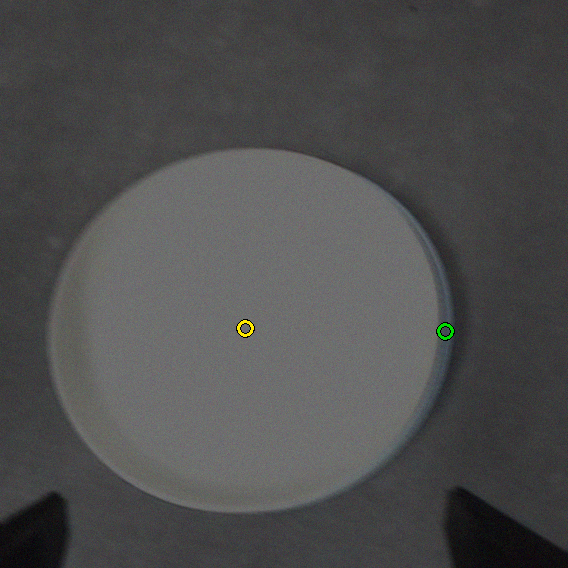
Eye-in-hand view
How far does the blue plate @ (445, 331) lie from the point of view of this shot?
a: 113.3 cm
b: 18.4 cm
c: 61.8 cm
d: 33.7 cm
d
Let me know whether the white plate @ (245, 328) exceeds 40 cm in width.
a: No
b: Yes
a
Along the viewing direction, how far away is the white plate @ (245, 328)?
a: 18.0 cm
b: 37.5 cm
b
